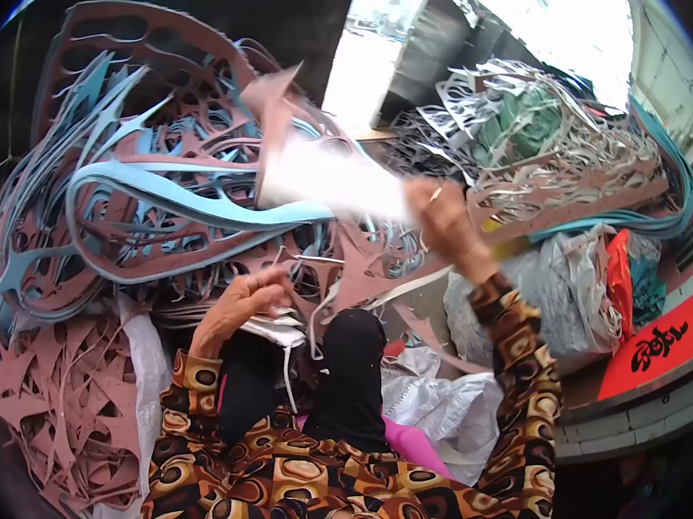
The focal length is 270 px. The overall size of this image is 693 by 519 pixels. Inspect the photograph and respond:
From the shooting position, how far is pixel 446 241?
30.1 cm

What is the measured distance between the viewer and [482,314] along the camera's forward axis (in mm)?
313

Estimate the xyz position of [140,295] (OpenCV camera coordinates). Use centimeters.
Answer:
(-42.6, 7.3, 42.9)

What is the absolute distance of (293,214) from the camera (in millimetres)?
554

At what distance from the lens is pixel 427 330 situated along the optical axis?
698 mm

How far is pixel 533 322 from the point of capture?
0.272m

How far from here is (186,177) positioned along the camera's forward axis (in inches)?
22.40

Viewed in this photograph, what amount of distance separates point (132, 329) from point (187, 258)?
7.07 inches

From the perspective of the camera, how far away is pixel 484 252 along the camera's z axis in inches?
12.51

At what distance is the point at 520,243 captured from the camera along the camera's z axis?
3.557 feet

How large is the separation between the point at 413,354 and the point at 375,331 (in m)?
0.579

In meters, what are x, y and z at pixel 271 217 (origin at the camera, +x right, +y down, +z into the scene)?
(-0.151, -0.085, 0.522)

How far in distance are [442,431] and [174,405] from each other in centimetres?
42.9

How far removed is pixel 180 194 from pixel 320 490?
0.443 m

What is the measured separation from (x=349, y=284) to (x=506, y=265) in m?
0.658

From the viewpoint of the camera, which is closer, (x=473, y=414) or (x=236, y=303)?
(x=236, y=303)

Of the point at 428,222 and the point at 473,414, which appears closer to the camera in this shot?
the point at 428,222

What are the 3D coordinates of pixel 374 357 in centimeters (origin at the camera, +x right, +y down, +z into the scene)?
(5.0, 17.1, 44.3)

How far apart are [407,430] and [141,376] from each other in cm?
44.9

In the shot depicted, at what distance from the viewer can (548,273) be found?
2.066ft
